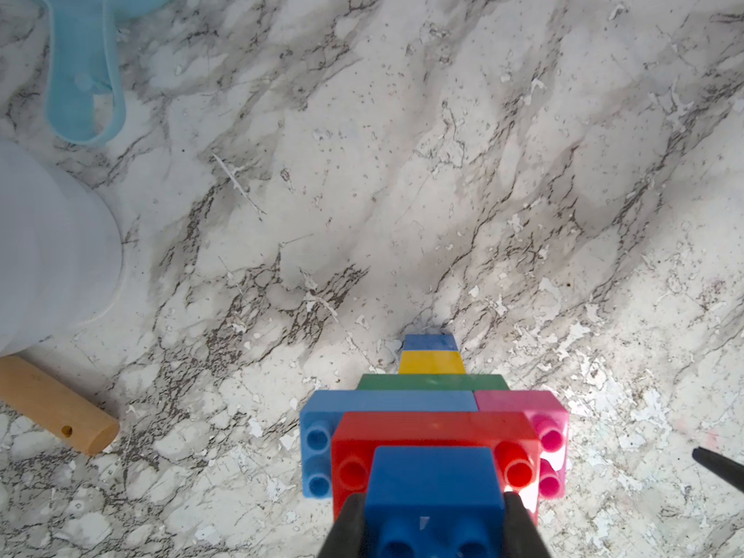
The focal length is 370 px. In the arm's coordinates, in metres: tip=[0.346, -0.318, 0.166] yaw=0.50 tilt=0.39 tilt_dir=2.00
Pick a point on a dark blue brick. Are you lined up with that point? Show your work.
Dark blue brick: pixel (434, 540)
Spot straight below the gripper: (424, 509)
Error right in the image ≈ 0.001 m
Error up in the image ≈ 0.008 m (measured in the arm's xy plane; from this camera angle, the point appears below the landing spot)
Image right, in the arm's axes = (cos(yaw), sin(yaw)) = (cos(0.50), sin(0.50)) = (0.878, 0.479)
Image up, in the arm's axes = (-sin(yaw), cos(yaw)) = (-0.479, 0.878)
Move = error right * image right + error up * image up = 0.001 * (0.878, 0.479) + 0.008 * (-0.479, 0.878) = (-0.003, 0.008) m
New position = tip + move = (0.346, -0.318) + (-0.003, 0.008) = (0.343, -0.310) m
Distance to move = sqrt((-0.003)^2 + 0.008^2) = 0.009 m
Lined up (within 0.02 m)? 0.009 < 0.02, so yes
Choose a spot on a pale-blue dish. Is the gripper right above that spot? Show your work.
Pale-blue dish: pixel (83, 53)
Spot straight below the gripper: (424, 509)
Error right in the image ≈ -0.177 m
Error up in the image ≈ 0.168 m
Image right, in the arm's axes = (cos(yaw), sin(yaw)) = (cos(0.50), sin(0.50)) = (0.878, 0.479)
Image up, in the arm's axes = (-sin(yaw), cos(yaw)) = (-0.479, 0.878)
Move = error right * image right + error up * image up = -0.177 * (0.878, 0.479) + 0.168 * (-0.479, 0.878) = (-0.236, 0.063) m
New position = tip + move = (0.346, -0.318) + (-0.236, 0.063) = (0.110, -0.255) m
Distance to move = sqrt((-0.236)^2 + 0.063^2) = 0.244 m
Lined up (within 0.02 m)? 0.244 >= 0.02, so no
